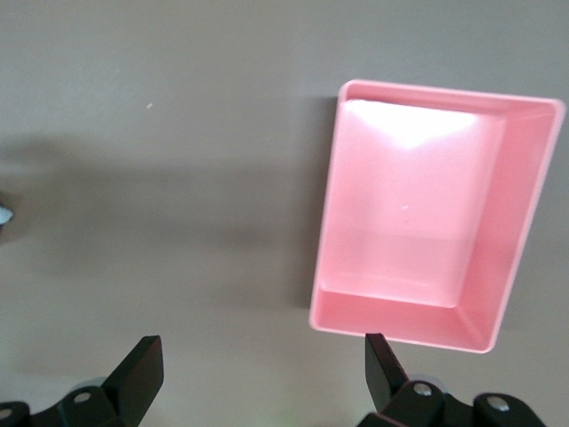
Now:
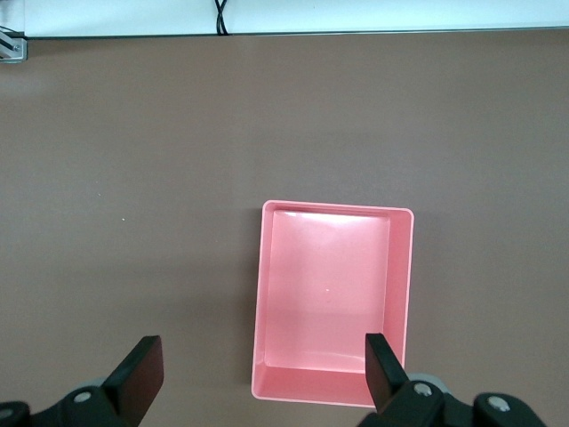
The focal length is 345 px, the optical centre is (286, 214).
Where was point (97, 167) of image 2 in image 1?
[110, 34]
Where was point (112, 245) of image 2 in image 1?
[138, 141]
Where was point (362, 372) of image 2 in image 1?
[436, 304]
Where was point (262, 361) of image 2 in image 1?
[322, 286]
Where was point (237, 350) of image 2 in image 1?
[290, 271]
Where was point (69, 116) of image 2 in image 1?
out of view
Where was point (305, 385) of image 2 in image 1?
[372, 316]
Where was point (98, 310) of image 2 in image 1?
[127, 217]
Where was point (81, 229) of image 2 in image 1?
[98, 119]
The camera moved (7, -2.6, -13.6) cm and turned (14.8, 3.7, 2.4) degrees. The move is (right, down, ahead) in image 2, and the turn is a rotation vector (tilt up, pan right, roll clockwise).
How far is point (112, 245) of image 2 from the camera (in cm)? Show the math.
Match in image 1: (138, 141)
Lens distortion: small
Corrected for the turn = (138, 141) rotated by (-14.8, -3.7, -2.4) degrees = (113, 237)
Parallax in y = 237 - 245 = -8 px, too small to triangulate
Depth: about 65.7 cm
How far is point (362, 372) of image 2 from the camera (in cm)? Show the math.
Match in image 1: (436, 304)
Lens distortion: small
Corrected for the turn = (436, 304) rotated by (-14.8, -3.7, -2.4) degrees = (430, 398)
Parallax in x = 430 - 362 = 68 px
Pixels from centre = 430 - 286 = 144 px
Depth = (focal length * move right - pixels from centre * move ahead) / parallax = (345 * 7 - 144 * (-13.6)) / 68 = (2415 - (-1958.4)) / 68 = 4373.4 / 68 = 64.3 cm
